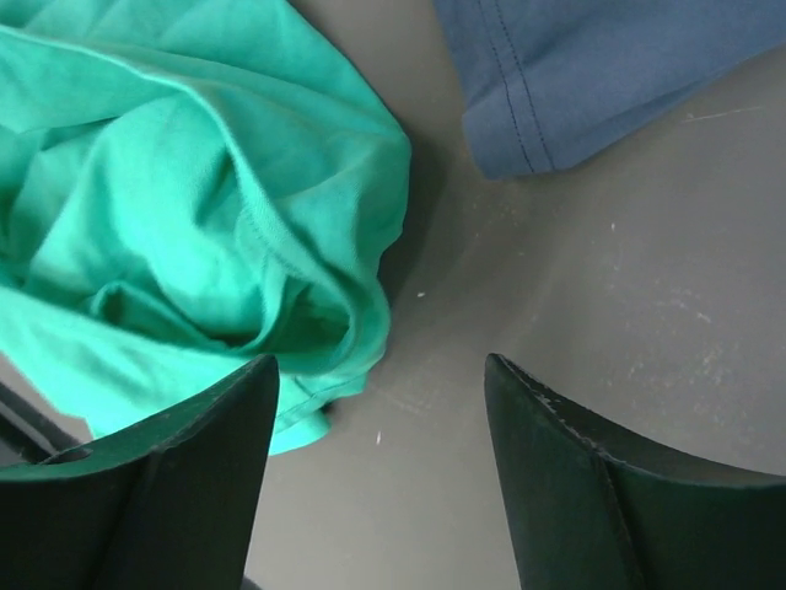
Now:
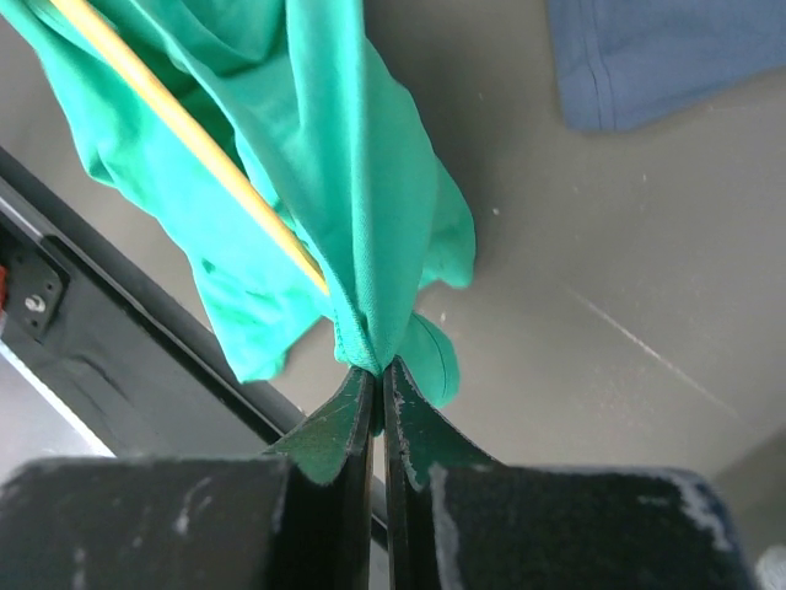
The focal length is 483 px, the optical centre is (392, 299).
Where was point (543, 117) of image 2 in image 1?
[461, 162]
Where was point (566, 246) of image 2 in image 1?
[522, 331]
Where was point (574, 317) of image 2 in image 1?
hidden
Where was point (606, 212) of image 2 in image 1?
[567, 279]
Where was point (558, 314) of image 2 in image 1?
hidden
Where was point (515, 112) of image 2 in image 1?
[423, 161]
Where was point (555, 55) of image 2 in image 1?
[461, 78]
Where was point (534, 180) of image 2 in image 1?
[464, 247]
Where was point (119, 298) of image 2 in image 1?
[21, 435]
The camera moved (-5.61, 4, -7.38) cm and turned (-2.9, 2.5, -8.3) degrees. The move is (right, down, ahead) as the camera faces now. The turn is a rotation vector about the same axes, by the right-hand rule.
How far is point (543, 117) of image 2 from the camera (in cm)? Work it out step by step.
In image 1: (461, 162)
Lens distortion: small
Without the rotation = (461, 162) rotated by (2.9, -2.5, 8.3) degrees = (462, 146)
Shift in x = 462 - 543 = -81 px
Pixels from centre = 462 - 392 = 70 px
Depth = (focal length * move right - pixels from centre * move ahead) / shift = (483 * (-5.61) - 70 * (-7.38)) / (-81) = (-2709.63 - (-516.6)) / (-81) = -2193.03 / (-81) = 27.1 cm
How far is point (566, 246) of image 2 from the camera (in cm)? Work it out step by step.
In image 1: (522, 331)
Lens distortion: small
Without the rotation = (522, 331) rotated by (2.9, -2.5, 8.3) degrees = (495, 323)
Shift in y = 323 - 246 = 77 px
Pixels from centre = 323 - 299 = 24 px
Depth = (focal length * move down - pixels from centre * move ahead) / shift = (483 * 4 - 24 * (-7.38)) / 77 = (1932 - (-177.12)) / 77 = 2109.12 / 77 = 27.4 cm
